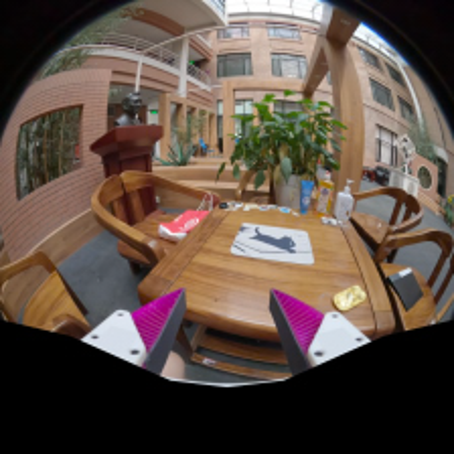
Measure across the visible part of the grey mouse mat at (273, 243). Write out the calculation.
True size ≈ 25.7 cm
Endpoints: (236, 238), (311, 248)
Size in the image = sqrt((311 - 236)^2 + (248 - 238)^2) = 76 px
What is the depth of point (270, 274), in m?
0.444
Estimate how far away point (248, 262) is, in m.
0.491
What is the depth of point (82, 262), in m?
1.238
